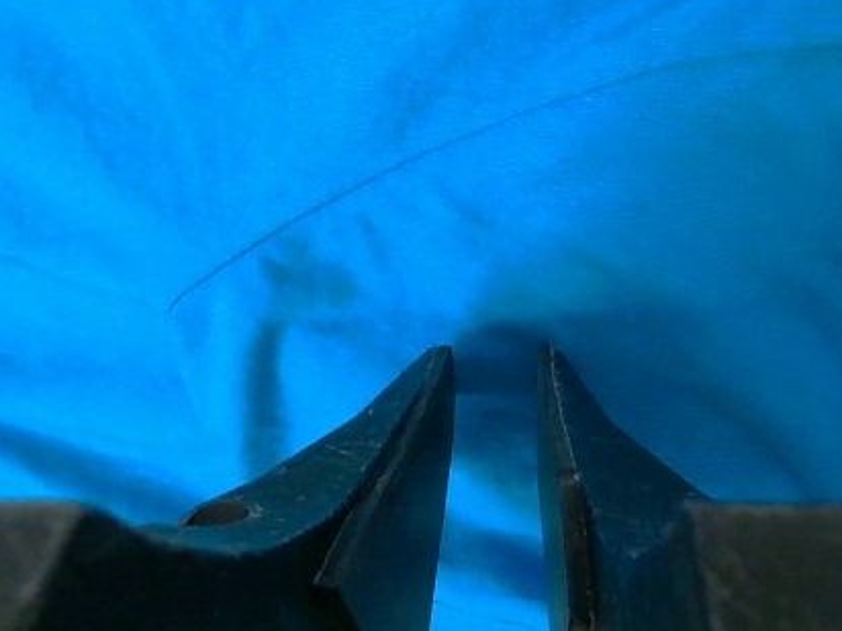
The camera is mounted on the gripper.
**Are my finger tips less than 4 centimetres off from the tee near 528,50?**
No.

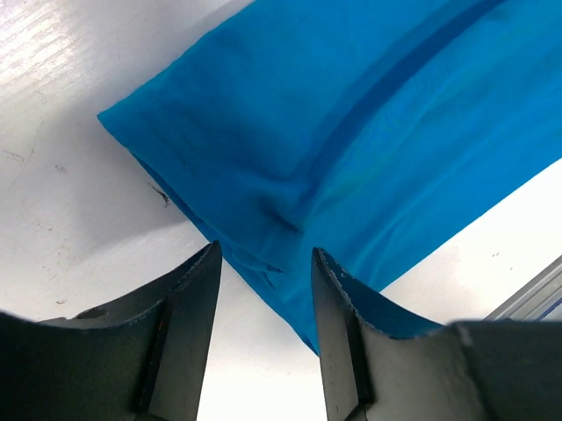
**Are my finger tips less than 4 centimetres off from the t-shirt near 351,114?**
No.

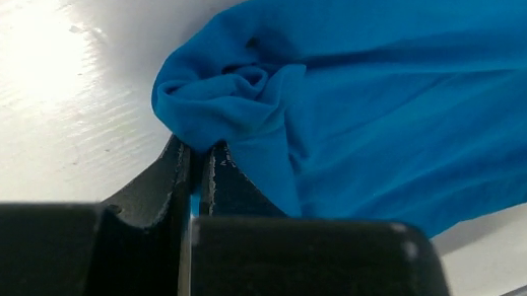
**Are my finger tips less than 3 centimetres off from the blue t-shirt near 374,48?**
No.

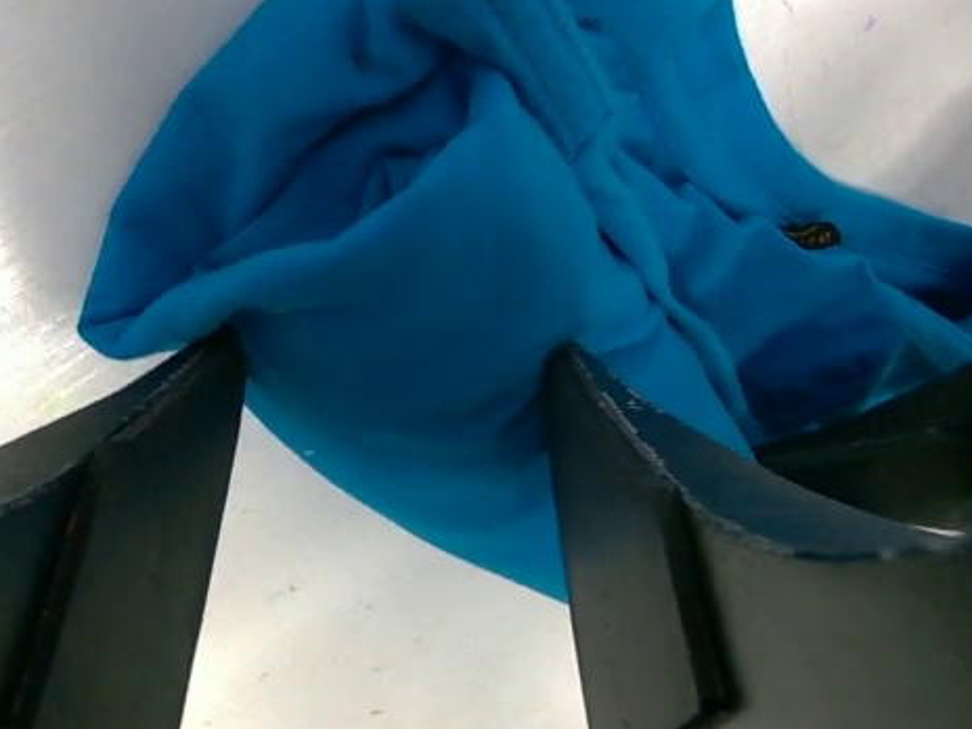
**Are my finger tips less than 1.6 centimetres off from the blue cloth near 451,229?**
No.

